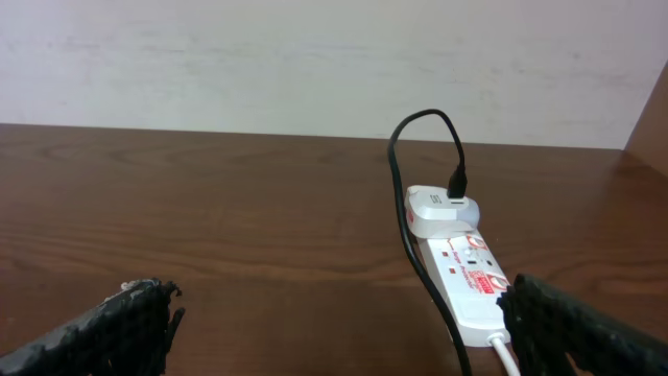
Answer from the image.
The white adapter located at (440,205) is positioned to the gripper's right.
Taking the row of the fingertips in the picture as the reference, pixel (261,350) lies below it.
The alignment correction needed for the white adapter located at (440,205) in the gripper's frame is 10.8 cm to the right and 8.5 cm down.
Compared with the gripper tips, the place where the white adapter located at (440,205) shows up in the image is higher.
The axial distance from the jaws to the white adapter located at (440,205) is 22.7 cm.
